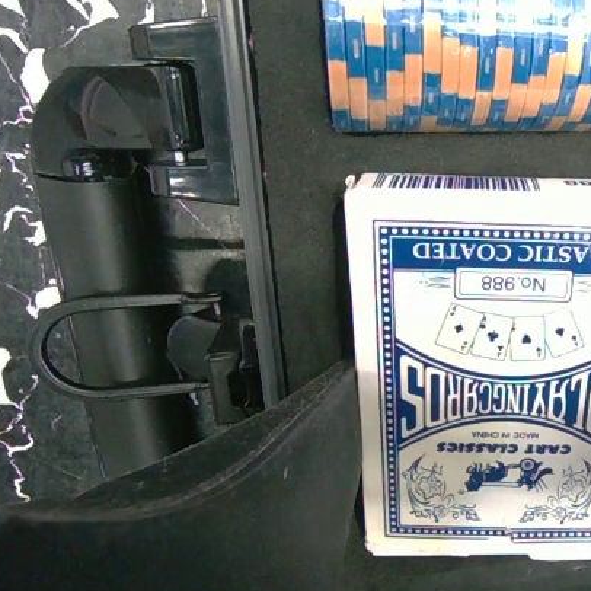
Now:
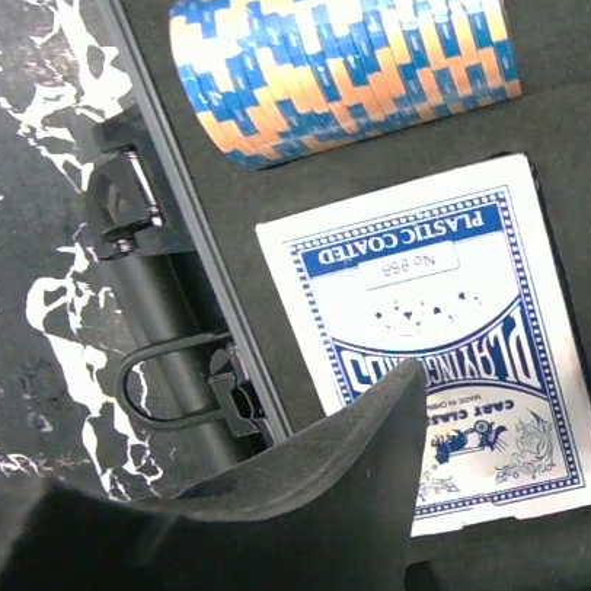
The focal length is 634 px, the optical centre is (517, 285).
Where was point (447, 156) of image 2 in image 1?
[551, 171]
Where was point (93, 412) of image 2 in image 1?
out of view
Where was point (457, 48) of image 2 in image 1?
out of view
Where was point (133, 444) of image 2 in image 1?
[0, 405]
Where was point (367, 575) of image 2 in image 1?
on the gripper
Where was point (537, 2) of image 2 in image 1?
out of view
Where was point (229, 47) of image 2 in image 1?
out of view
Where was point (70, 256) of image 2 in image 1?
out of view
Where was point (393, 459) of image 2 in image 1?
on the gripper
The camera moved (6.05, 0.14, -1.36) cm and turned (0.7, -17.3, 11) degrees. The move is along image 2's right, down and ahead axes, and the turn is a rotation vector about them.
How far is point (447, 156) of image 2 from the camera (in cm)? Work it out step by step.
In image 1: (551, 171)
Lens distortion: small
Without the rotation = (551, 171) rotated by (-0.7, 17.3, -11) degrees = (727, 149)
Shift in x = 727 − 447 = 280 px
Pixels from centre = 727 − 517 = 210 px
Depth = (focal length × move right − pixels from centre × move ahead) ÷ shift = (634 × 6.05 − 210 × (-1.36)) ÷ 280 = (3835.7 − (-285.6)) ÷ 280 = 4121.3 ÷ 280 = 14.7 cm
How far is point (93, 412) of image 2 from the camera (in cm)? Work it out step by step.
In image 1: out of view, so can't triangulate
Depth by eye ≈ 22.5 cm
